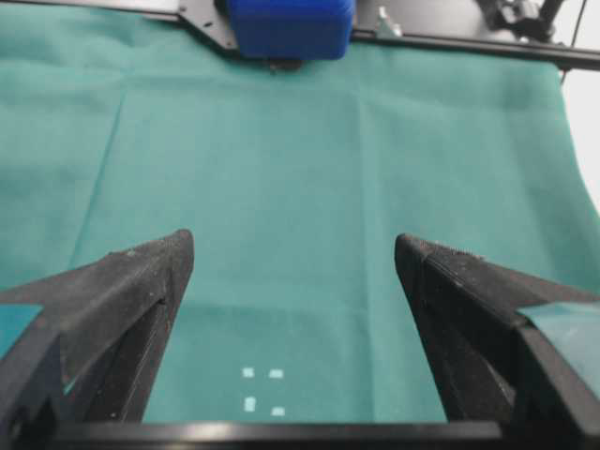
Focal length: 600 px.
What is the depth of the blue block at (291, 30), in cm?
58.0
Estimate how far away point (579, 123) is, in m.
0.632
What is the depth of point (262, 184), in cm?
53.8
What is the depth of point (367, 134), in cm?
59.0
